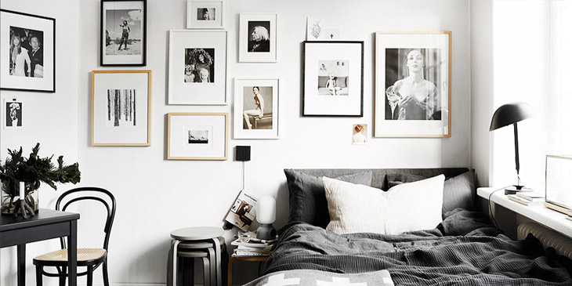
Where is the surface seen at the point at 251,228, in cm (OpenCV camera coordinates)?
(-25, 63, 333)

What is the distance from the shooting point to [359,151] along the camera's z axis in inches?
130

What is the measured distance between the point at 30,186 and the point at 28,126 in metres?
0.80

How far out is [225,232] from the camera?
10.9ft

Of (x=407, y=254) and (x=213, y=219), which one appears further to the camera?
(x=213, y=219)

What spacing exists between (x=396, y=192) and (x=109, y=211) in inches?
77.4

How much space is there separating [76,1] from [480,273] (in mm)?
3231

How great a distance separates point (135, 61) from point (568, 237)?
9.67 feet

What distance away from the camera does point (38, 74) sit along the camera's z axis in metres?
3.17

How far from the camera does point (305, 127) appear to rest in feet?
10.9

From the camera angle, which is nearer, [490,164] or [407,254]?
[407,254]

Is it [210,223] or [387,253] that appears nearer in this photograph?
[387,253]

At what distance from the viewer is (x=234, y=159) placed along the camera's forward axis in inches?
131

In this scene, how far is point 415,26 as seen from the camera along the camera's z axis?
3.31m

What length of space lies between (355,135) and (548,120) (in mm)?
1248

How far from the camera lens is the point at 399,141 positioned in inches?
130

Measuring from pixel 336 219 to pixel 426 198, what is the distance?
1.93ft

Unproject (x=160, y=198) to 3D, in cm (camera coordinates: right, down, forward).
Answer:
(-94, 42, 335)

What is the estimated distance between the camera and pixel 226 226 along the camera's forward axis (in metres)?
3.33

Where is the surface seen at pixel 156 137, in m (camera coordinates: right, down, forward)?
(-0.97, -0.04, 3.35)

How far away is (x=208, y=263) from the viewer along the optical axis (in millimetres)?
2938
